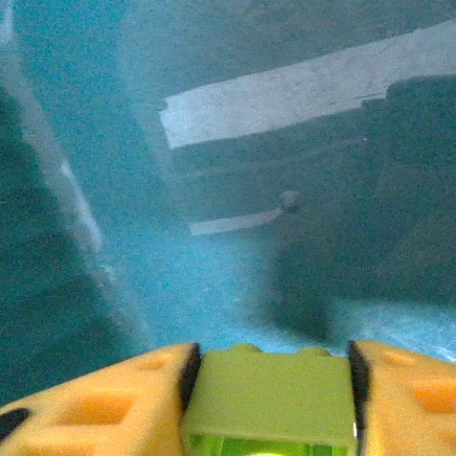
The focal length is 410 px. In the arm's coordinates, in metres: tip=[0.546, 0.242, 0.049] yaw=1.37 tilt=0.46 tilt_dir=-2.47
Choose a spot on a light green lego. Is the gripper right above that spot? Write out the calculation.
Light green lego: pixel (269, 399)
Spot straight below the gripper: (274, 360)
Error right in the picture ≈ 0.005 m
Error up in the picture ≈ 0.001 m
Picture right, in the arm's axes = (cos(yaw), sin(yaw)) = (cos(1.37), sin(1.37)) = (0.199, 0.980)
Picture up, in the arm's axes = (-sin(yaw), cos(yaw)) = (-0.980, 0.199)
Move = error right × picture right + error up × picture up = 0.005 × (0.199, 0.980) + 0.001 × (-0.980, 0.199) = (0.000, 0.005) m
Target = tip + move = (0.546, 0.242) + (0.000, 0.005) = (0.546, 0.247) m
Distance to move = √(0.000² + 0.005²) = 0.005 m
Lined up (within 0.02 m)? 0.005 < 0.02, so yes
